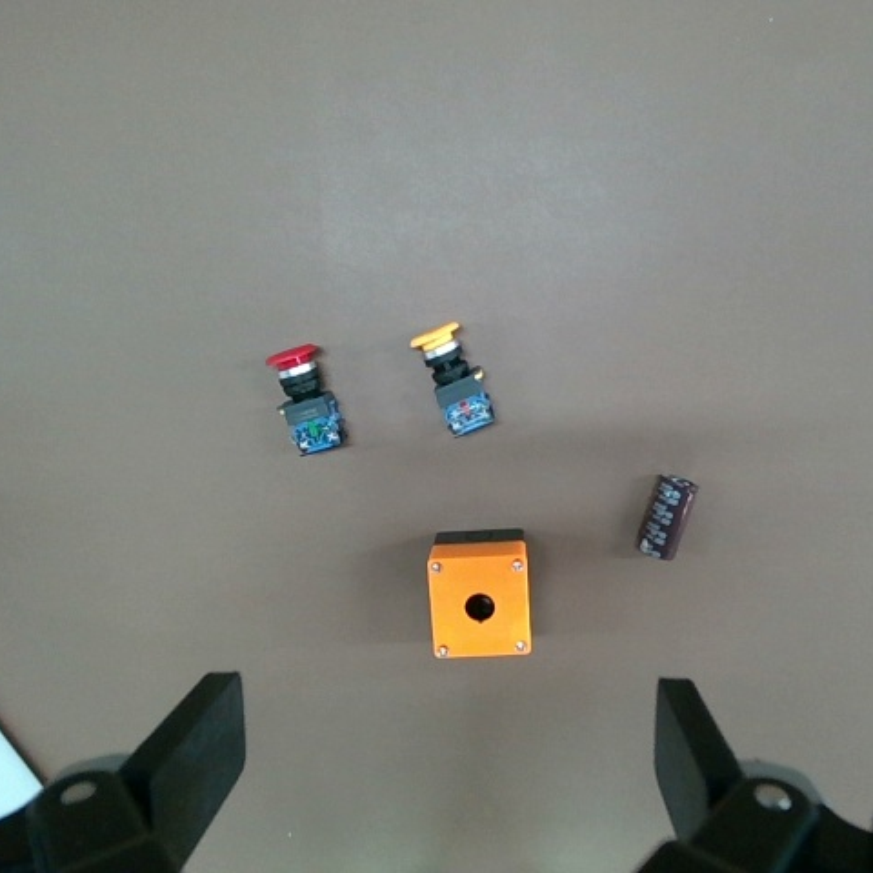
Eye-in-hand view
From the hand's current position, the red-capped button located at x=290, y=359 is to the left.
Measured from the camera, the red-capped button located at x=290, y=359 is 507 mm away.
The approach depth from the fingertips to the orange box located at x=475, y=568 is about 335 mm.
To face the red-capped button located at x=290, y=359 head-on, the arm should shift in its camera frame up.
